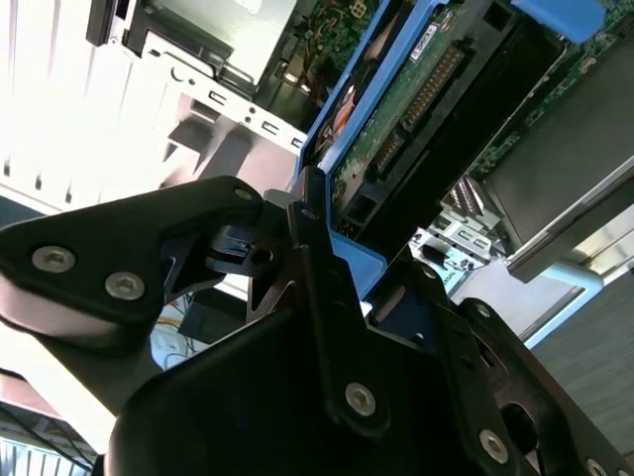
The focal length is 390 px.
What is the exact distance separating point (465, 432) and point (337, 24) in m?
0.363

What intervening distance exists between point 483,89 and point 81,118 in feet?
1.578

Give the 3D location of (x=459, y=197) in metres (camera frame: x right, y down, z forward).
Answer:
(0.131, -0.035, 0.358)

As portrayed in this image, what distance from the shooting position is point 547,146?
36.4cm

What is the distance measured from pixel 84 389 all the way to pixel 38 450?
1.331 metres

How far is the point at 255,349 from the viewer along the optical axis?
0.074 meters

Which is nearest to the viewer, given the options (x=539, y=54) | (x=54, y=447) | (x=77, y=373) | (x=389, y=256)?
(x=77, y=373)

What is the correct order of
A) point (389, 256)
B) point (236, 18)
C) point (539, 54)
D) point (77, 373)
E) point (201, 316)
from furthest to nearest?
point (201, 316) > point (236, 18) > point (389, 256) > point (539, 54) > point (77, 373)

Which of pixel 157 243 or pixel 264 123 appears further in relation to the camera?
pixel 264 123

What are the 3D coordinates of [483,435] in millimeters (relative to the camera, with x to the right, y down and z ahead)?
(31, 37, 71)

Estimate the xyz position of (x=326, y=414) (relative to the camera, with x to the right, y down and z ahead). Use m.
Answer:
(0.002, 0.028, 0.062)

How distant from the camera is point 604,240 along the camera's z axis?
0.491 metres

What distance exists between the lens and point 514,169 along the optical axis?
396mm

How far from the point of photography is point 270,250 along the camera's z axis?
0.113m

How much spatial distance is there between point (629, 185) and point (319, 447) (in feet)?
0.966

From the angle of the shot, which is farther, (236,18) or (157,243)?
(236,18)

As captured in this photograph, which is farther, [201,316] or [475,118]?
[201,316]

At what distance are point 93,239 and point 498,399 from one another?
10.6 cm

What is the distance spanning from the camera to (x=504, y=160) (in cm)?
41.5

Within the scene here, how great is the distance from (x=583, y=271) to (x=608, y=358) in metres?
1.889

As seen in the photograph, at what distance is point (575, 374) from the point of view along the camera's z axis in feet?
6.691

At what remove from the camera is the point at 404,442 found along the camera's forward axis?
0.070m

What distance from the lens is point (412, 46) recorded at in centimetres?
12.9
